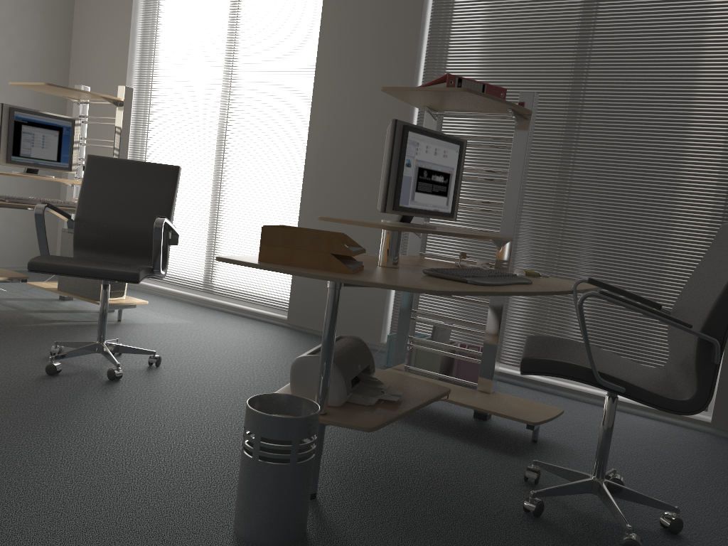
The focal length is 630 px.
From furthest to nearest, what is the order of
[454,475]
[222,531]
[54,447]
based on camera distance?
[454,475], [54,447], [222,531]

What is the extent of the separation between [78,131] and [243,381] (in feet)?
7.49

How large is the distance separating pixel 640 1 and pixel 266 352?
2933mm

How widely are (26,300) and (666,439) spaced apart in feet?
13.7

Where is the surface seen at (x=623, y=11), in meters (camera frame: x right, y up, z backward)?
(1.46, 1.47, -3.54)

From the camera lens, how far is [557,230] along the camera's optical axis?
375 centimetres

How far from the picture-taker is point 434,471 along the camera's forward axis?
2359 millimetres

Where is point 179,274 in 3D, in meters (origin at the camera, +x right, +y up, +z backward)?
(-1.61, -0.02, -5.50)

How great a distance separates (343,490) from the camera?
2.11 meters

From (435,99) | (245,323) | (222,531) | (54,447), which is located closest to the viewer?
(222,531)

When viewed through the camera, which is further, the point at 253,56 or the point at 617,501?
the point at 253,56

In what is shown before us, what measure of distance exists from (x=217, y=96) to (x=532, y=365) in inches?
161

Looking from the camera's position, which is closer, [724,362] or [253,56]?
[724,362]

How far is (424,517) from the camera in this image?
1.99 m

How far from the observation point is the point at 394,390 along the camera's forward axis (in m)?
2.30

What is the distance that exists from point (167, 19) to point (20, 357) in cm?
341

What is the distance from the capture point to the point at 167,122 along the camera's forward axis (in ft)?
18.1

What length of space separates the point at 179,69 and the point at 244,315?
2155 mm

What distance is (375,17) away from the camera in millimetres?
4257

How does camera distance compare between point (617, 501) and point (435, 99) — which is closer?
point (617, 501)

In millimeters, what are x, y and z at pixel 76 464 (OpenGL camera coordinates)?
(-939, -626, -2059)

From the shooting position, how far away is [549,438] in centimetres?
290

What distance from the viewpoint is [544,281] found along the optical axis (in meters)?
2.65
